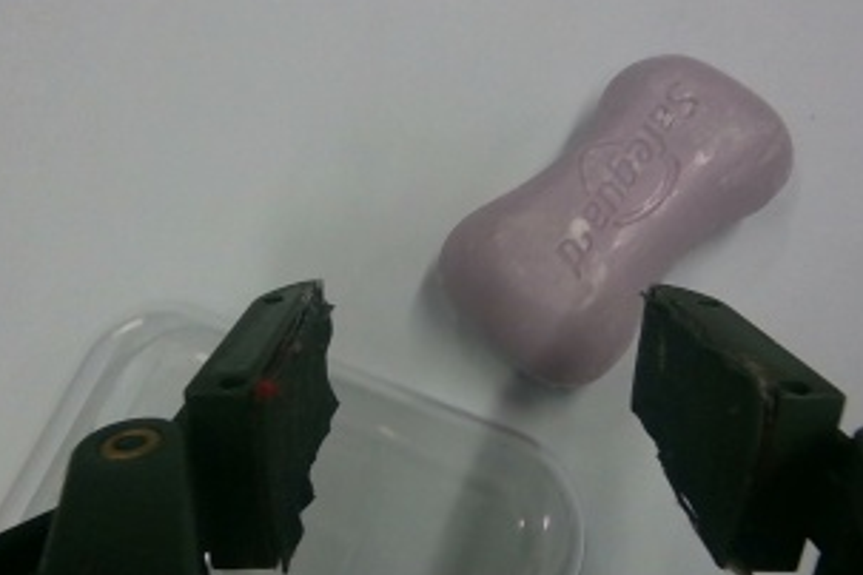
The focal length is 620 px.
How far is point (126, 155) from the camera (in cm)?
20.2
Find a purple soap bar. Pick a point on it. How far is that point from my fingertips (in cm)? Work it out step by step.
Where the fingertips would meet: at (480, 351), depth ≈ 11.4 cm
Purple soap bar: at (676, 163), depth ≈ 14.3 cm
Forward = object depth - fingertip depth = 14.3 - 11.4 = 2.9 cm
Right of the fingertips ≈ 4.8 cm
Down from the fingertips ≈ -4.2 cm
Straight-line distance = sqrt(forward^2 + right^2 + down^2) = sqrt(2.9^2 + 4.8^2 + (-4.2)^2) = 7.0 cm
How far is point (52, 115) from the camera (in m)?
0.211
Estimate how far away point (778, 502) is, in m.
0.073
